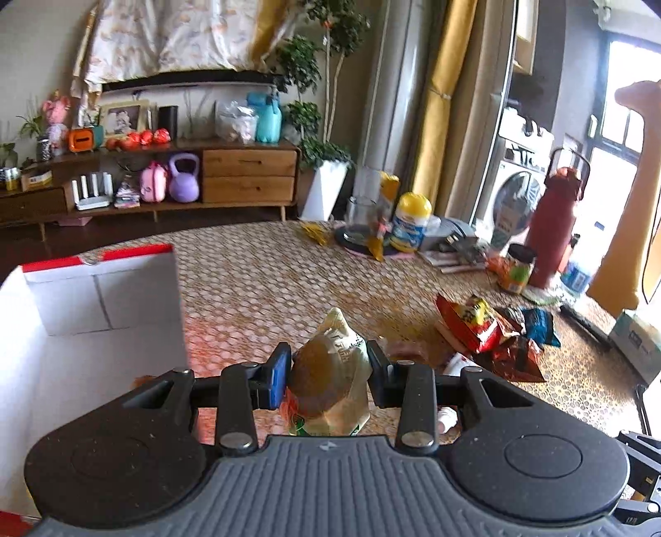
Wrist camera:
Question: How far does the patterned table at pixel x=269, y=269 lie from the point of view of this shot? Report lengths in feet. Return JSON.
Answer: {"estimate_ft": 1.6}

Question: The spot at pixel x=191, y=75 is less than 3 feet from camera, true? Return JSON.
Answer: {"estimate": false}

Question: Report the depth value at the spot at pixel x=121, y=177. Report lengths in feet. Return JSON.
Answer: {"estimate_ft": 4.6}

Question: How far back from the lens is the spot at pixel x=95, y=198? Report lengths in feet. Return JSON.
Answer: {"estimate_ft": 4.4}

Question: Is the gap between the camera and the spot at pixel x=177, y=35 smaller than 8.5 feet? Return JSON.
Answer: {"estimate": true}

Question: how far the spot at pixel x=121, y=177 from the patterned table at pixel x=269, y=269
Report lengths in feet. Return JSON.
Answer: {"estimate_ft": 5.0}

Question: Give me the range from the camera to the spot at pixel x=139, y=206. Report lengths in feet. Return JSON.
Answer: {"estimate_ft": 4.6}

